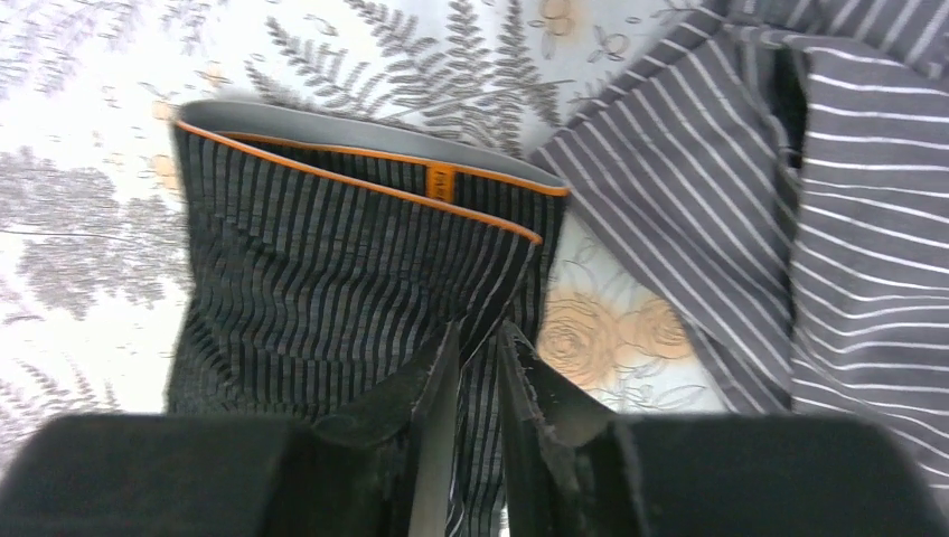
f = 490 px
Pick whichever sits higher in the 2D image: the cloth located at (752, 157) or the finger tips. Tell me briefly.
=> In the 2D image, the cloth located at (752, 157) appears higher than the finger tips.
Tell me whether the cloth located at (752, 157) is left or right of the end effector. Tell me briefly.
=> Right for the cloth located at (752, 157).
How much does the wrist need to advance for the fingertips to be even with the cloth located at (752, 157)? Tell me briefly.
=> About 50 millimeters.
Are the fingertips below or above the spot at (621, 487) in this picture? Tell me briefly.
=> In the picture, the fingertips are above the spot at (621, 487).
